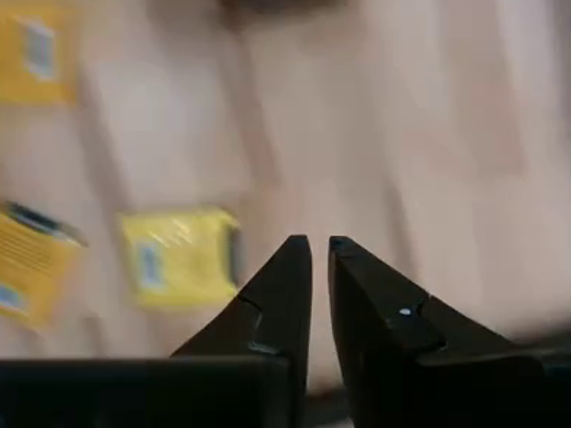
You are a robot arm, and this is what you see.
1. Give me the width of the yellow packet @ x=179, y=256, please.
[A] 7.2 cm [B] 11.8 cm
[A] 7.2 cm
